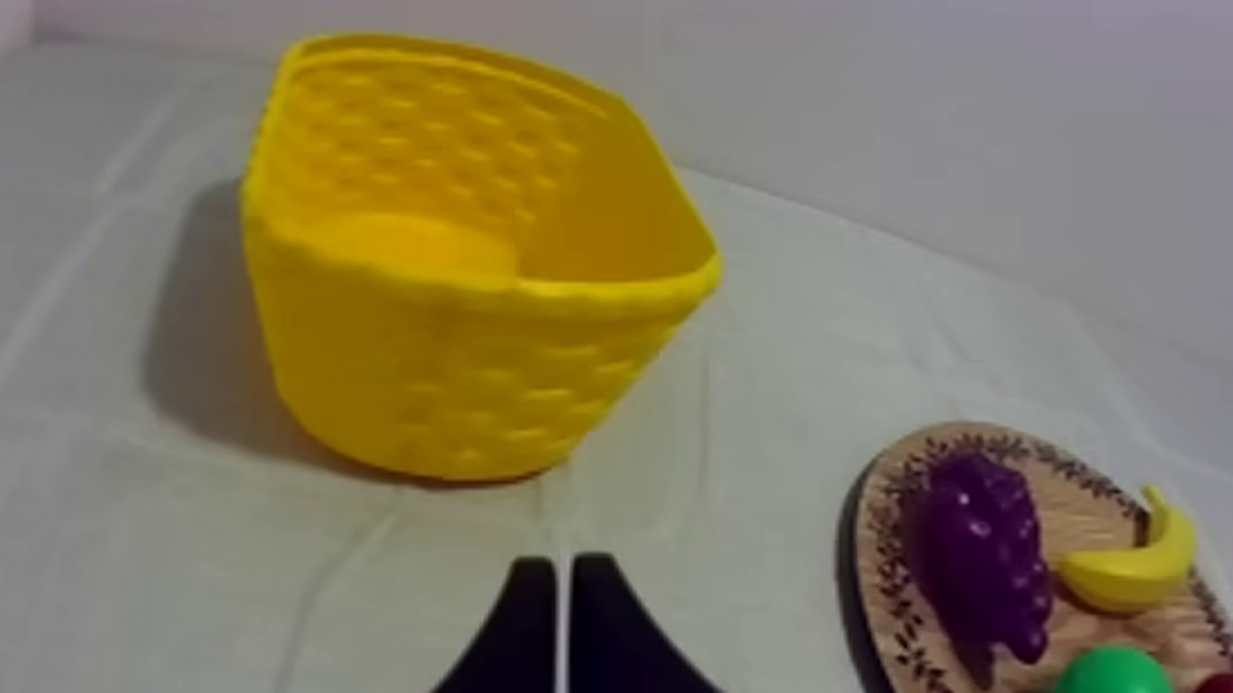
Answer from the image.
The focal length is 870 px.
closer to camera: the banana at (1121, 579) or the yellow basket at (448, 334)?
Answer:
the yellow basket
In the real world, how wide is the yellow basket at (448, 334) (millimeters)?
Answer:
approx. 172 millimeters
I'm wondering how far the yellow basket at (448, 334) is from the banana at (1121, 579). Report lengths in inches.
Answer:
approx. 15.5 inches
